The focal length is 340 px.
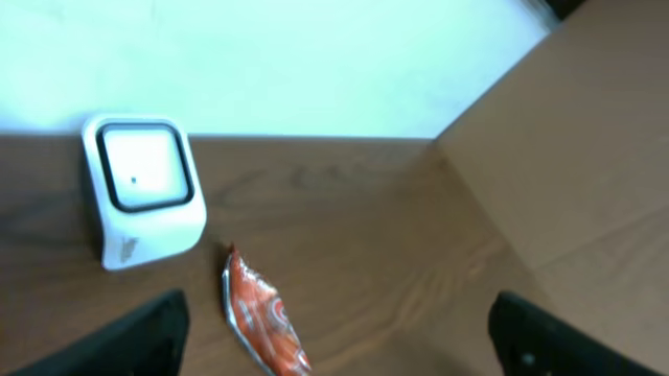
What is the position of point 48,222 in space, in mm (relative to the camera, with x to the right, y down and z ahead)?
(-261, 31, 303)

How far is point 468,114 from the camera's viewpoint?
0.886 metres

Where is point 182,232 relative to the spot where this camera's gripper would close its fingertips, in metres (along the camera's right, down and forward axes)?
(-0.147, 0.008, 0.228)

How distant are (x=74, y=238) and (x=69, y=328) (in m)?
0.081

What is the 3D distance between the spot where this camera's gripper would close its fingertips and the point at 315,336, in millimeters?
327

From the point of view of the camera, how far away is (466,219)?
31.18 inches

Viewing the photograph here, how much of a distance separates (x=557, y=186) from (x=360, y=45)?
1.935ft

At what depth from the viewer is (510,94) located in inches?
32.15

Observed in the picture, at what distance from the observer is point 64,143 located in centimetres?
35.2

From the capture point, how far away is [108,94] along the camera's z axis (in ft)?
1.130

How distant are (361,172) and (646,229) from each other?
58.6 cm

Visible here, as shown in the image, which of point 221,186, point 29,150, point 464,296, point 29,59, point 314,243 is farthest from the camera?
point 464,296

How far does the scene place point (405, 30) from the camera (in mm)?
496

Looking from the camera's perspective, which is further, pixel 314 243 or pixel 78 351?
pixel 314 243

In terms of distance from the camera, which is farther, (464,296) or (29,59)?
(464,296)

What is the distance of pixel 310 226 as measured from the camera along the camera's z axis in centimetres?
49.0

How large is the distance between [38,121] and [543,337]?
0.439m

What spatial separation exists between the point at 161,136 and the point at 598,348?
34.9cm

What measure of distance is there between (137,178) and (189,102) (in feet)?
0.469

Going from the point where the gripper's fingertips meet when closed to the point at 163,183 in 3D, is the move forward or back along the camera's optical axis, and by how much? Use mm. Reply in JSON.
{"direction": "forward", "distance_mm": 220}

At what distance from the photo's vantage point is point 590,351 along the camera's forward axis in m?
0.062

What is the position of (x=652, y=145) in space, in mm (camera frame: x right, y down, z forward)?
(616, -84, 657)

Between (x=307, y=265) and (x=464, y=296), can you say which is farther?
(x=464, y=296)

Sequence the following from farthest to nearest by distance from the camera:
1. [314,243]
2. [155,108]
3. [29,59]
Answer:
[314,243]
[155,108]
[29,59]

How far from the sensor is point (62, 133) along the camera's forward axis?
0.354 m

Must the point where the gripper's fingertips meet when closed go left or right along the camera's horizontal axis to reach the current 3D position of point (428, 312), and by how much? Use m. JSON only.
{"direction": "right", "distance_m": 0.141}

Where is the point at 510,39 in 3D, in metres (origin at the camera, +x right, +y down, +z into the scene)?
(0.350, -0.303, 0.681)
